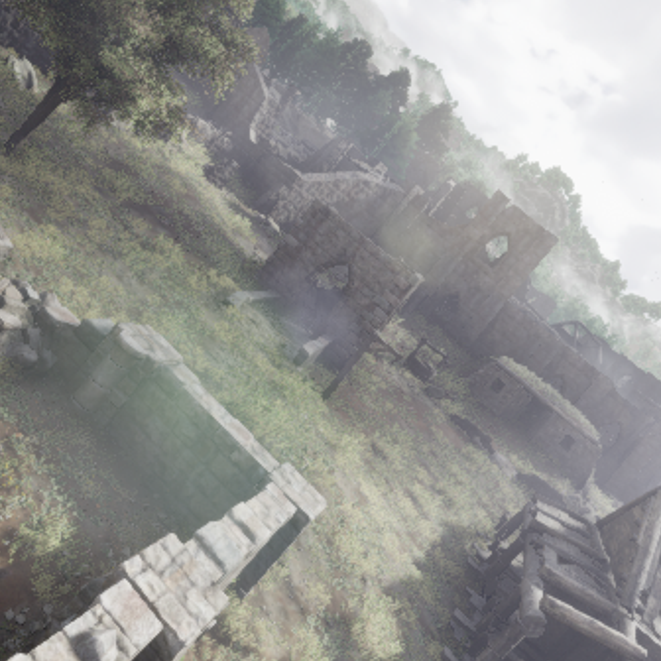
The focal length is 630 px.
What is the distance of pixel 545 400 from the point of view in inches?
1553

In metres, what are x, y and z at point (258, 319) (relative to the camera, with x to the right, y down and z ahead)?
(-2.66, -0.53, 24.29)

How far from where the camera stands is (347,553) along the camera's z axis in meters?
16.8

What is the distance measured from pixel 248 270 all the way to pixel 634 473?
110 ft

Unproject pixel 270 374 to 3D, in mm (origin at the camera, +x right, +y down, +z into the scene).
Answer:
(-1945, 1382, 21567)

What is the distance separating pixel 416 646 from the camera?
16.0 meters

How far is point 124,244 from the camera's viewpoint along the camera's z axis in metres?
22.2

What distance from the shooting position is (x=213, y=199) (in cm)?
3538

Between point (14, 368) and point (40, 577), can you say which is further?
point (14, 368)

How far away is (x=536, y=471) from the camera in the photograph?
3677 cm

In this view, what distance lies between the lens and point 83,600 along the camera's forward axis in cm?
896

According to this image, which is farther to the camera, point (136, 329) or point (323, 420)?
point (323, 420)

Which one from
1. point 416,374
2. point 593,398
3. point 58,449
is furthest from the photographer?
point 593,398

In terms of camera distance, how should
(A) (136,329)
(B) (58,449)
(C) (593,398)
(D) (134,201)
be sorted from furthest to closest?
(C) (593,398) > (D) (134,201) > (A) (136,329) > (B) (58,449)

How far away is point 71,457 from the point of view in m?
13.2

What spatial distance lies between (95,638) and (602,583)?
15804mm

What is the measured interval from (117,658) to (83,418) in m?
7.54

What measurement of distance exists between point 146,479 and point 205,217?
17.4m

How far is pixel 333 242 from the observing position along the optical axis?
2865 centimetres

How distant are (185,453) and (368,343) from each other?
11504 millimetres

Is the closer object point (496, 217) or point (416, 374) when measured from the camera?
point (416, 374)

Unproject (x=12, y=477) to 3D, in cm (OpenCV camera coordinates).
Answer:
(-555, 251, 1176)

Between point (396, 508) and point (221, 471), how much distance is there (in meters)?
10.3
